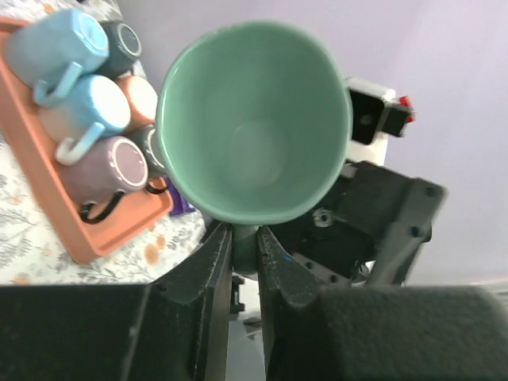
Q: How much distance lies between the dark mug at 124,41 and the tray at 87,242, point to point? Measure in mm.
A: 296
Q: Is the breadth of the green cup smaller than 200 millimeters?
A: Yes.
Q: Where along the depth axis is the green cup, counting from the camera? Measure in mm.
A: 184
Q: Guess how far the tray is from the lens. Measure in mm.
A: 421
